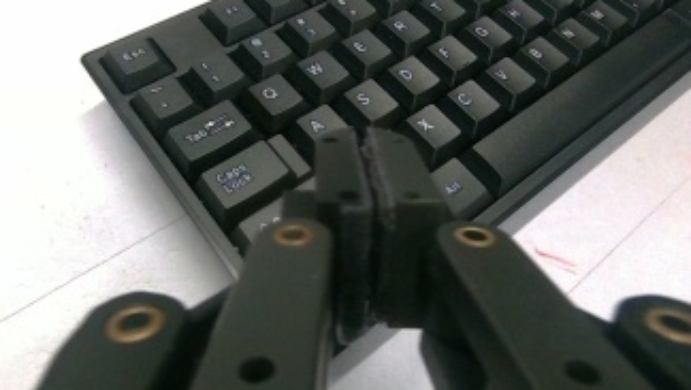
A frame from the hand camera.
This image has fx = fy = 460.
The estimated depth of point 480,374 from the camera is sixty-six millimetres.
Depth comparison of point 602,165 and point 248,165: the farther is point 602,165.
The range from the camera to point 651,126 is one hundred eighty-two millimetres.
